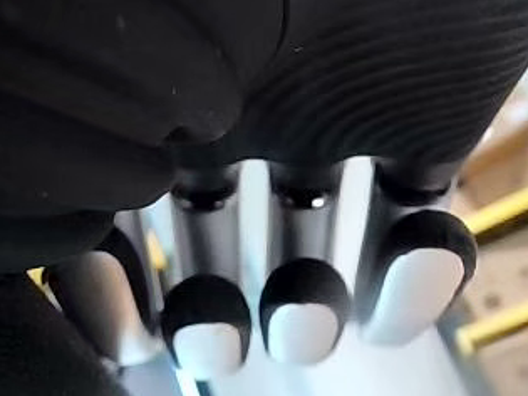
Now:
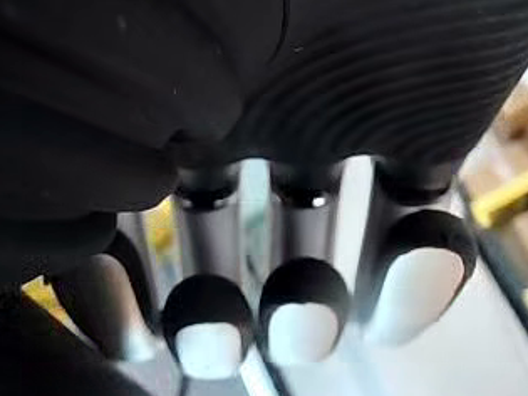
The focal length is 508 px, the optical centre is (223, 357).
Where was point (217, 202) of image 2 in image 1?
on the gripper
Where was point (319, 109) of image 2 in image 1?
on the gripper
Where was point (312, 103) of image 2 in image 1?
on the gripper
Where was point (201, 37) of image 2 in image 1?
on the gripper
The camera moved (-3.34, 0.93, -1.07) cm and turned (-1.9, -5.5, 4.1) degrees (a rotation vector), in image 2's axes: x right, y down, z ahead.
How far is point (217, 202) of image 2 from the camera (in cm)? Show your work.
In image 1: it moves with the camera, so can't triangulate
Depth by eye ≈ 11.8 cm
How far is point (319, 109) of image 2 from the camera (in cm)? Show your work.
In image 1: it moves with the camera, so can't triangulate
Depth by eye ≈ 7.9 cm
